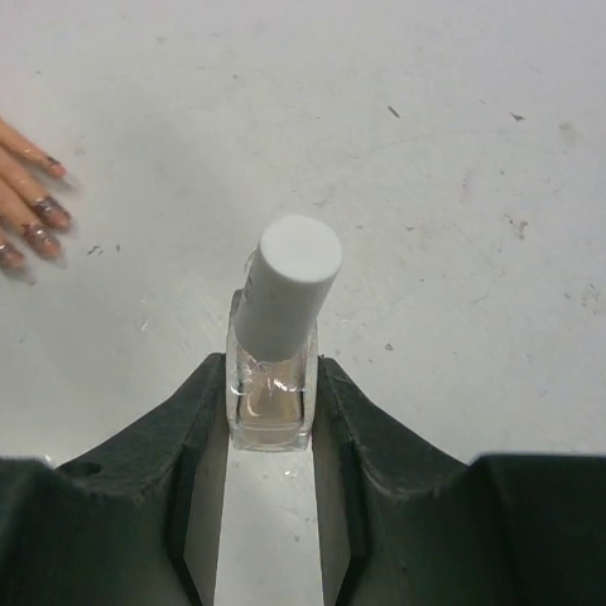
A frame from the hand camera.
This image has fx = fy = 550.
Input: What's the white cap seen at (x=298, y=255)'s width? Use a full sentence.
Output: The white cap seen at (x=298, y=255) is approximately 0.6 in in width.
